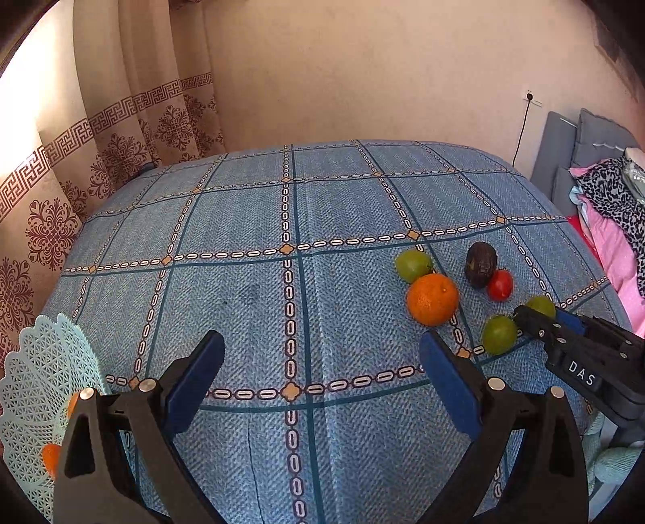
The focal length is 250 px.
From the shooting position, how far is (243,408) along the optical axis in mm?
137

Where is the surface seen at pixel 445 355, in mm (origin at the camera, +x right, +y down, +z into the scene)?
(50, 37, 86)

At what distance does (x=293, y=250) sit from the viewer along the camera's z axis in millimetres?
232

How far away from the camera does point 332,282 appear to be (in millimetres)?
206

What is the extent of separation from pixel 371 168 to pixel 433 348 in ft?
1.004

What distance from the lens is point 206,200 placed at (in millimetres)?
287

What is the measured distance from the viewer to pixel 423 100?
839 millimetres

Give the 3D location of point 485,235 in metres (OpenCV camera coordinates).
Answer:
(0.186, -0.032, 0.233)

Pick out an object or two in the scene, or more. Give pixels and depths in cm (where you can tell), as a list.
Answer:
- pale turquoise lattice basket (36, 375)
- plain wall (363, 72): 76.9 cm

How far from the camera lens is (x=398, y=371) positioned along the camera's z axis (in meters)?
0.152

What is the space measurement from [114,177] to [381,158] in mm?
587

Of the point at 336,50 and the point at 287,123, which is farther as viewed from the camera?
the point at 287,123

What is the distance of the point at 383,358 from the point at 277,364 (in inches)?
2.85

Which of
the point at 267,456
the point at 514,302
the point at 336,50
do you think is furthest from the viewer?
the point at 336,50

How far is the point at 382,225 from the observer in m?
0.249

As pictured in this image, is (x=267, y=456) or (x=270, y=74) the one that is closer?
(x=267, y=456)

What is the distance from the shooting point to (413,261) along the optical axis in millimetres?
187

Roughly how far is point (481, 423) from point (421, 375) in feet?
0.334
